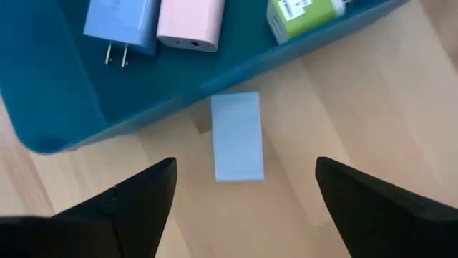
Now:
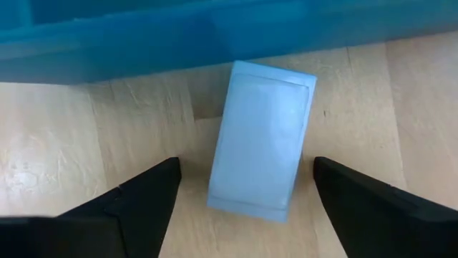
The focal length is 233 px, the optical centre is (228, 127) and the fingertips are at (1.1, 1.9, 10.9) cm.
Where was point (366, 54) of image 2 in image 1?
[291, 67]
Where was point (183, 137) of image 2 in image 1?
[196, 146]
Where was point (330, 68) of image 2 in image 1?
[270, 81]
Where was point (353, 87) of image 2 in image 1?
[288, 89]
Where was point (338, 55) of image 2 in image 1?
[274, 73]
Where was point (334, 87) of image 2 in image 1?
[277, 93]
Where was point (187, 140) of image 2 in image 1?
[198, 148]
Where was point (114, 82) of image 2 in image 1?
[150, 125]
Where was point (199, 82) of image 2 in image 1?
[196, 112]
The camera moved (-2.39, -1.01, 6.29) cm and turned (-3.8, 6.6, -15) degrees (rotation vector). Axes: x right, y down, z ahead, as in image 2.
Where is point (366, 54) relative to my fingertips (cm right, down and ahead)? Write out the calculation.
Match in image 1: (291, 67)
Lens distortion: small
With the camera's turn undone = (291, 67) rotated by (3.8, -6.6, 15) degrees = (279, 67)
Shift in x = 279 - 366 = -87 px
Pixels from centre = 279 - 228 = 51 px
Depth = (focal length × move right - pixels from centre × move ahead) / shift = (233 × (-2.39) - 51 × 6.29) / (-87) = (-556.87 - 320.79) / (-87) = -877.66 / (-87) = 10.1 cm
Right of the camera = (x - centre x) × depth / focal length = (366 - 228) × 10.1 / 233 = 6.0 cm
Down from the camera = (y - centre y) × depth / focal length = (54 - 127) × 10.1 / 233 = -3.2 cm
From the fingertips = (right, down, depth) - fingertips = (6.0, -3.2, 10.1) - (1.1, 1.9, 10.9) = (4.9, -5.1, -0.8) cm
Would the fingertips close on that exact spot? no
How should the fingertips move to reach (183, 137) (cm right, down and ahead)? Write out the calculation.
Match in image 1: (196, 146)
Lens distortion: small
With the camera's turn undone = (196, 146) rotated by (3.8, -6.6, 15) degrees = (167, 118)
Shift in y = 118 - 137 = -19 px
Pixels from centre = 118 - 127 = -9 px
Depth = (focal length × move down - pixels from centre × move ahead) / shift = (233 × (-1.01) - (-9) × 6.29) / (-19) = (-235.33 - (-56.61)) / (-19) = -178.72 / (-19) = 9.4 cm
Right of the camera = (x - centre x) × depth / focal length = (183 - 228) × 9.4 / 233 = -1.8 cm
Down from the camera = (y - centre y) × depth / focal length = (137 - 127) × 9.4 / 233 = 0.4 cm
From the fingertips = (right, down, depth) - fingertips = (-1.8, 0.4, 9.4) - (1.1, 1.9, 10.9) = (-2.9, -1.5, -1.5) cm
Would the fingertips close on that exact spot? no
